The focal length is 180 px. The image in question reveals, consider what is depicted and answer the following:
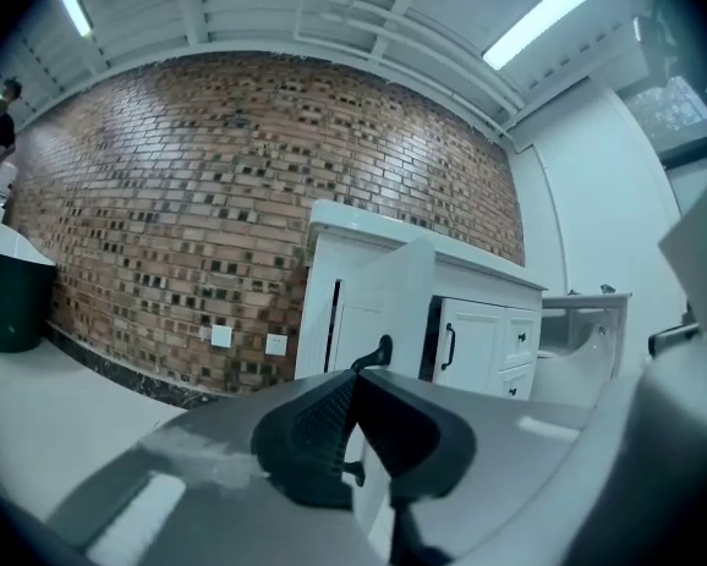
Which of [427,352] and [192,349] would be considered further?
[192,349]

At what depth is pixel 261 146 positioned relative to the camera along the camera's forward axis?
729 mm

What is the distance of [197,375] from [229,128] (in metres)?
1.225

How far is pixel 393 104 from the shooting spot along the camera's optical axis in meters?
0.979

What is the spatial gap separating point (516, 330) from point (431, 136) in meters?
1.334

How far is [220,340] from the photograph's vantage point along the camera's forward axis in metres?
0.656

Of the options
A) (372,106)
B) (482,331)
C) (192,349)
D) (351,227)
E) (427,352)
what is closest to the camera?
(351,227)

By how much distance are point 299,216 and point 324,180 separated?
237mm

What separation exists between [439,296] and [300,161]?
868 mm

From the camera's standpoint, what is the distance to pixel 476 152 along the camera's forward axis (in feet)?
3.973

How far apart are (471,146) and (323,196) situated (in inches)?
56.45

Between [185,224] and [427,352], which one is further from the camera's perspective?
[185,224]

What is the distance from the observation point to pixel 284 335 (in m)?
0.740

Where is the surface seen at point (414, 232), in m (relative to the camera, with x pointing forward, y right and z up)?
(0.379, 0.131, 0.107)

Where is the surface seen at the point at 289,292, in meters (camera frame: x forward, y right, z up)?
(0.755, -0.271, -0.043)

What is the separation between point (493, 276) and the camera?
1.688ft

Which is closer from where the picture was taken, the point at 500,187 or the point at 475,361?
the point at 475,361

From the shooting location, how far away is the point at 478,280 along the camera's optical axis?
48.9 centimetres

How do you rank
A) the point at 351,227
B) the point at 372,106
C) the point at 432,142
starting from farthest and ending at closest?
the point at 432,142 → the point at 372,106 → the point at 351,227

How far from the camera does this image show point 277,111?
0.752 meters

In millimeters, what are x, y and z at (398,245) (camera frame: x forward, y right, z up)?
(386, 96, 81)

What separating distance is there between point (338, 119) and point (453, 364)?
1.304 meters

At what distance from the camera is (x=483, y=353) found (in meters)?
0.491
